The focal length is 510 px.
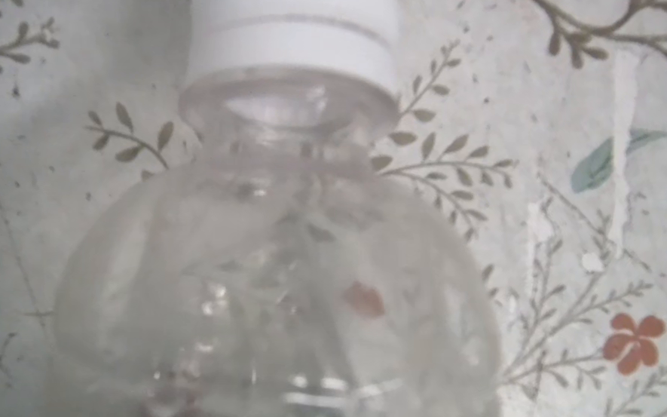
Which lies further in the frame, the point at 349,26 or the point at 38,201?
the point at 38,201

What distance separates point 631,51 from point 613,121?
0.015 metres

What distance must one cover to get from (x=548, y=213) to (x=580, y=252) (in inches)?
0.45

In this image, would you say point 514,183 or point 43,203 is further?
point 514,183

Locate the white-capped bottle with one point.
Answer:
(268, 381)

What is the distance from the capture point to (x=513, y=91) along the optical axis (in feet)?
0.406

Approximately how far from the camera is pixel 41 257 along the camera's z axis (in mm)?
95

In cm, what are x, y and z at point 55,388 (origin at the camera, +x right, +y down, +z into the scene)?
(-5.7, 3.4, 9.2)

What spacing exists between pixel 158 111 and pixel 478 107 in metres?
0.069

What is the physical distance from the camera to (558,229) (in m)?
0.124

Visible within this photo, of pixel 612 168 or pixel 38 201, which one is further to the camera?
pixel 612 168

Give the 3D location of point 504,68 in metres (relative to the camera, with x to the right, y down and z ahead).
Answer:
(0.035, -0.027, 0.124)

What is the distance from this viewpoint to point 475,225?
0.119 m

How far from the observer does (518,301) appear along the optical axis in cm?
12.0

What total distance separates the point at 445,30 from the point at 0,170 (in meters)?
0.097

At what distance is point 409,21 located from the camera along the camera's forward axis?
0.391 feet

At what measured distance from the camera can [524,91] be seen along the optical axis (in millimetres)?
124

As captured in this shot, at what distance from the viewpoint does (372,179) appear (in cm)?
11.3
